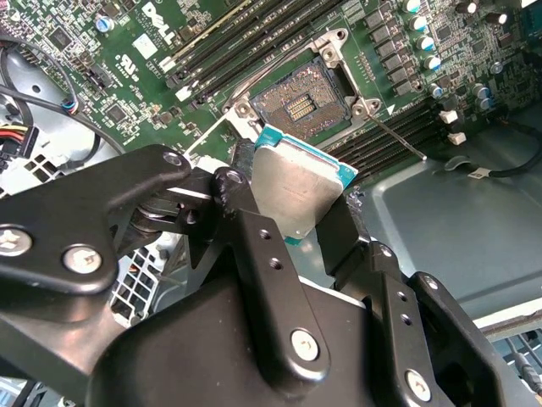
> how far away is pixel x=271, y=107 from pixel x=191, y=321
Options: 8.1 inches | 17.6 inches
8.1 inches
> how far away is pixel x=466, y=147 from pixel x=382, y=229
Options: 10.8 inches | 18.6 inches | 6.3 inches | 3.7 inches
3.7 inches
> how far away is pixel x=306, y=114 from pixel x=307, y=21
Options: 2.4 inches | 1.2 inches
2.4 inches
